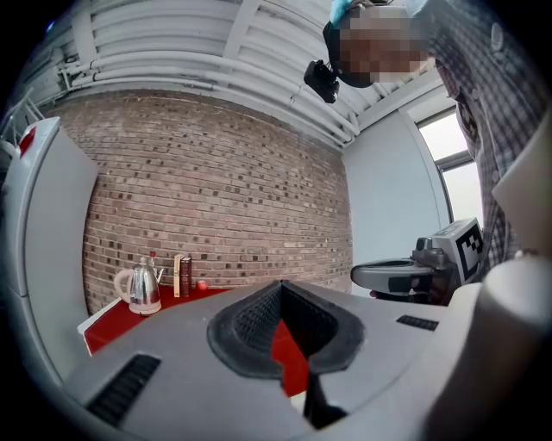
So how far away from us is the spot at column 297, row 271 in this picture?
Approximately 113.7 centimeters.

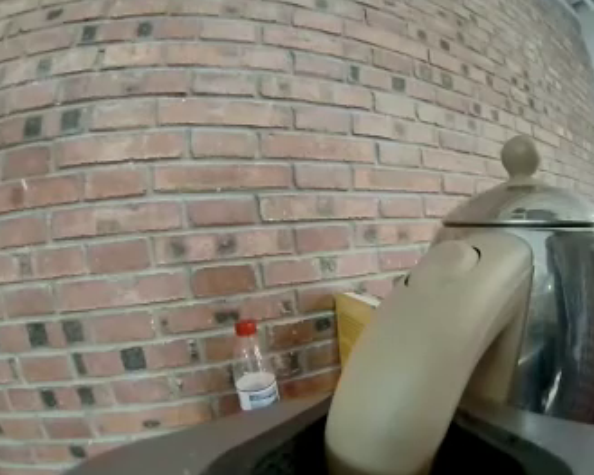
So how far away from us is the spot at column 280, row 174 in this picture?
Approximately 50.3 centimeters.

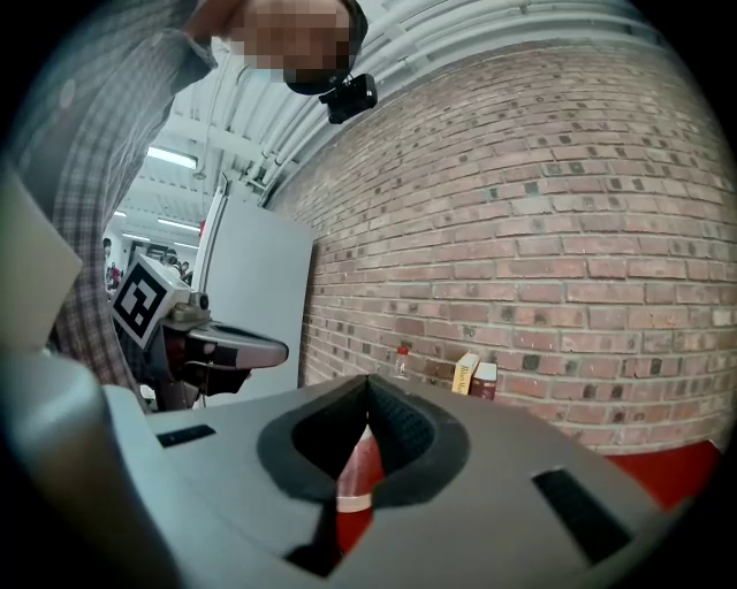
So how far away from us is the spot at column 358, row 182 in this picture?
Approximately 85.0 centimeters.

